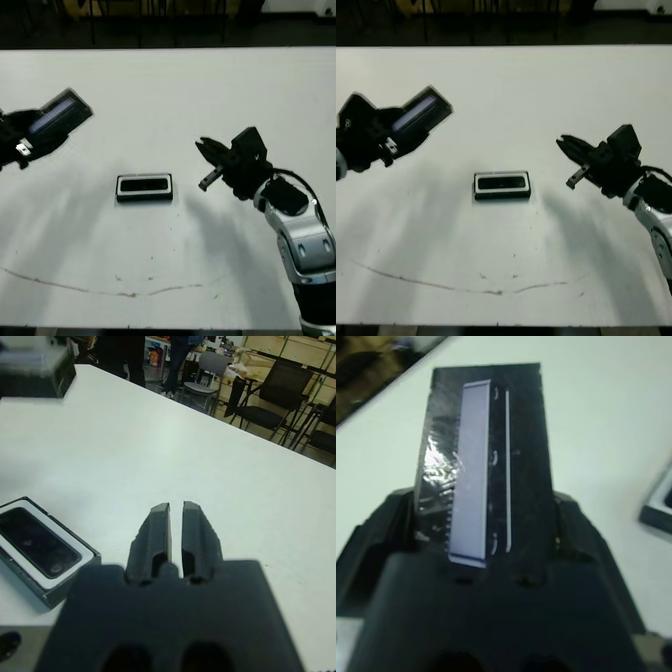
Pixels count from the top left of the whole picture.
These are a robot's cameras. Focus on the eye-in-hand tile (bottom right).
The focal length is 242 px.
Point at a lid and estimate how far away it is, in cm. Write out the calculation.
Position in the image: (484, 472)
Endpoints: (417, 471), (549, 466)
Apparent size = √((549 − 417)² + (471 − 466)²) = 132 px
Actual size ≈ 5.3 cm
Distance = focal length × actual size / apparent size = 242 × 5.3 / 132 = 9.7 cm
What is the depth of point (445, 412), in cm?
10.9
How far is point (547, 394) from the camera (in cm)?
32.2
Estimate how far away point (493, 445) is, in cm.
10.0
